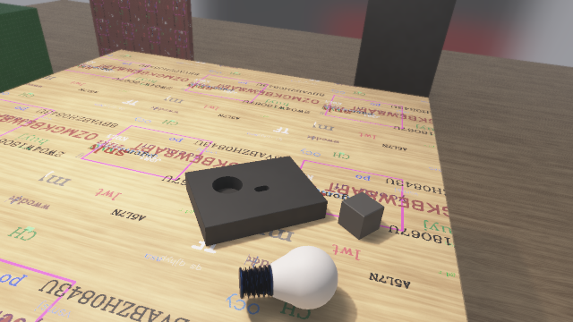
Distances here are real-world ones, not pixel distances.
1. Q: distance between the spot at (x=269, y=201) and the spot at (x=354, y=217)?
91 millimeters
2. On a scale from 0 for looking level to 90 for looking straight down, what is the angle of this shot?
31 deg
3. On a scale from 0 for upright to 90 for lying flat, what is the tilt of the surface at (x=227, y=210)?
90 deg
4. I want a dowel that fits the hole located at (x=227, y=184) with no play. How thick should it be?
34 millimeters
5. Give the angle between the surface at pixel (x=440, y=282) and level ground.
0 deg
